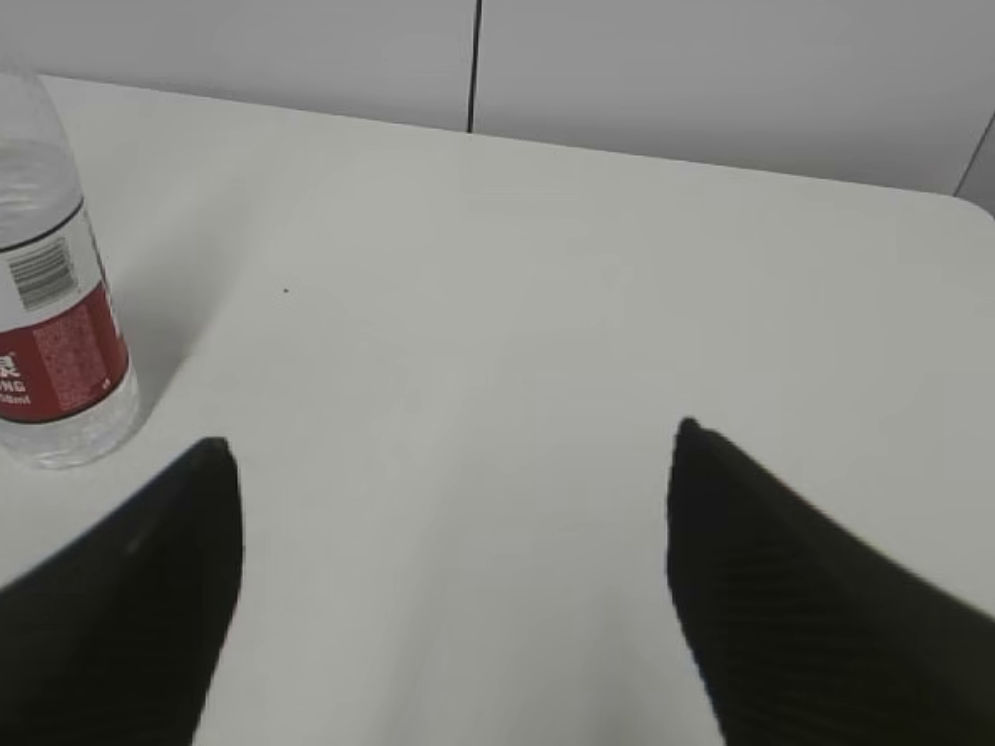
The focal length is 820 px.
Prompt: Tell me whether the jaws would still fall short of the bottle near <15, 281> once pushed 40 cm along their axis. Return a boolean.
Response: False

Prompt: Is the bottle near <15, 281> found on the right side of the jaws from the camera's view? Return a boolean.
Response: False

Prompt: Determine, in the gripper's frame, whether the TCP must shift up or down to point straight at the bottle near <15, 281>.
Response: Down

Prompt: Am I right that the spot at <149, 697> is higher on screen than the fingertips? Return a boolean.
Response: False

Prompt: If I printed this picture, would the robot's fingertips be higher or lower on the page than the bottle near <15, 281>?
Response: Lower

